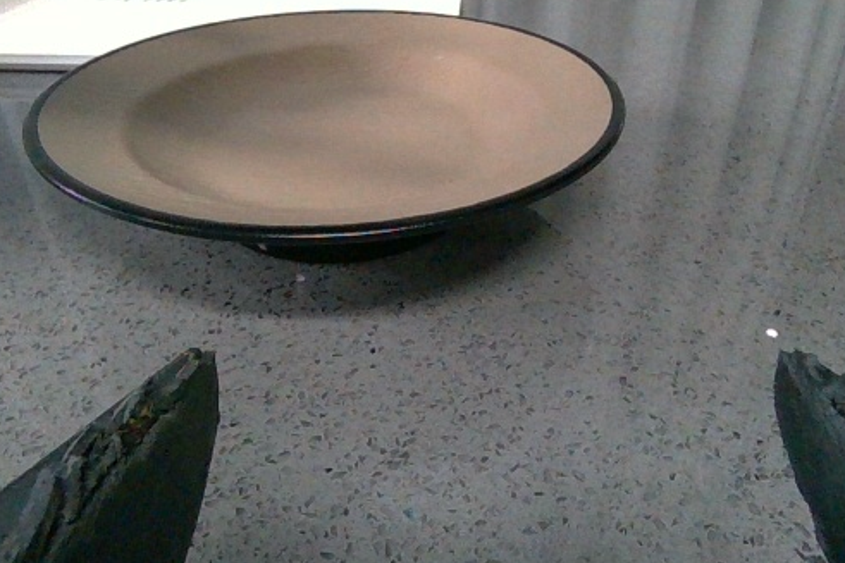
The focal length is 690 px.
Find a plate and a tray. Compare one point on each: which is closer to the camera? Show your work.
Plate: pixel (300, 135), depth ~ 30.6 cm
Tray: pixel (83, 11), depth ~ 55.5 cm
Comparison: 30.6 < 55.5
Answer: plate
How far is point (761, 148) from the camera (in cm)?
34.3
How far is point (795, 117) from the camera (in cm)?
37.7
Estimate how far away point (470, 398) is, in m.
0.192
